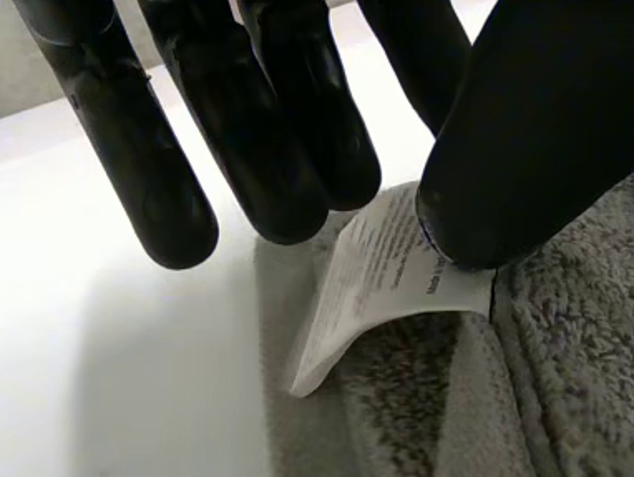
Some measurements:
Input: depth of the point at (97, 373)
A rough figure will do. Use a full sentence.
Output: The camera is separated from the point at (97, 373) by 18 centimetres.
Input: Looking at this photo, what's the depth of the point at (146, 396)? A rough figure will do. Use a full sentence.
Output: Relative to the camera, the point at (146, 396) sits at a depth of 17 centimetres.
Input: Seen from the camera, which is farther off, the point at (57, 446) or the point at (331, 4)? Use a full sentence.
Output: From the camera's viewpoint, the farther of the point at (57, 446) and the point at (331, 4) is the point at (331, 4).
